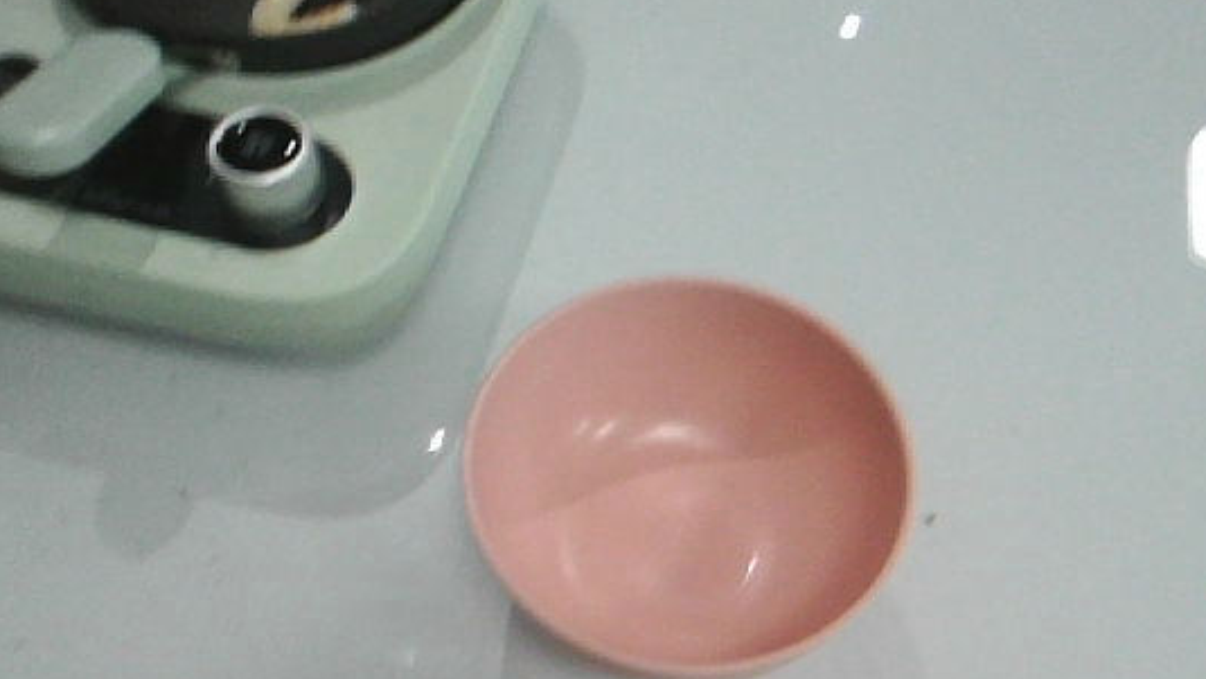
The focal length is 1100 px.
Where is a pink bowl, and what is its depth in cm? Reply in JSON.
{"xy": [686, 454], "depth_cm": 36.6}
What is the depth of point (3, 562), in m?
0.358
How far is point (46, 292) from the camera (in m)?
0.368
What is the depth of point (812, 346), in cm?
34.7
